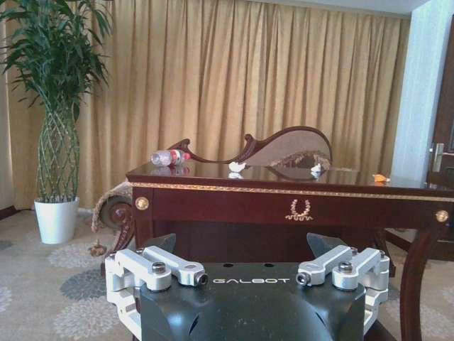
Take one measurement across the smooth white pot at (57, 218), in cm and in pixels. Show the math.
Real size ≈ 33.4 cm
Endpoints: (56, 203), (59, 243)
Apparent size = sqrt((59 - 56)^2 + (243 - 203)^2) = 40 px
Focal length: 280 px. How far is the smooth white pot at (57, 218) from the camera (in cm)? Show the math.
Distance = focal length * real size / apparent size = 280 * 33.4 / 40 = 233.8 cm
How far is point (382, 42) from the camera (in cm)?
313.3
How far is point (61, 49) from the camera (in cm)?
207.9
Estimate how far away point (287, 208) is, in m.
0.971
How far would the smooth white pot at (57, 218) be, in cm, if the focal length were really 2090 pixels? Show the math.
Distance = focal length * real size / apparent size = 2090 * 33.4 / 40 = 1745.2 cm
